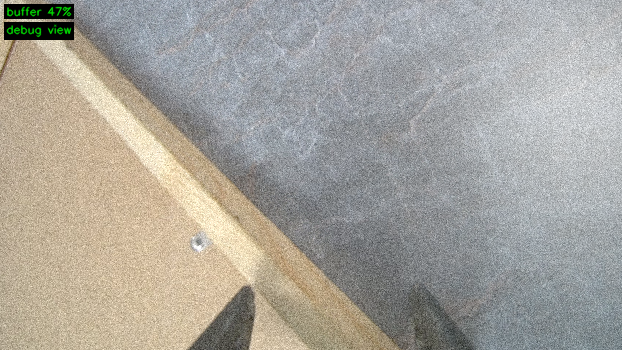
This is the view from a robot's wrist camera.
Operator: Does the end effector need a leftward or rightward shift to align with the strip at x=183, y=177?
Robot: left
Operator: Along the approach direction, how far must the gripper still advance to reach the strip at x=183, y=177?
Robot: 1.3 inches
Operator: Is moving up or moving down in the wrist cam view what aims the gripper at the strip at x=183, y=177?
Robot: up
